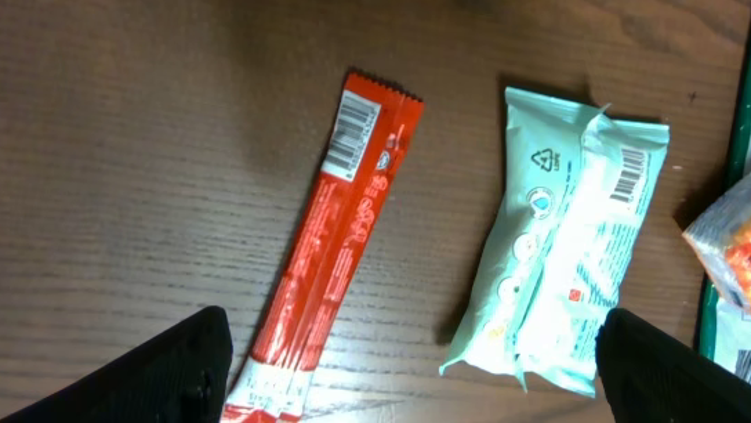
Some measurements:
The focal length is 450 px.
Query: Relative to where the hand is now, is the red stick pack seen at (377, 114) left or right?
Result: left
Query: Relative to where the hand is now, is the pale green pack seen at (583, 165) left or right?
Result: right
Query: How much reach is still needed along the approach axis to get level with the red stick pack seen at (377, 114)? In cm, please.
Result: 10.1 cm
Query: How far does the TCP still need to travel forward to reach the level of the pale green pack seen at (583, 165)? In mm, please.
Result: 95 mm
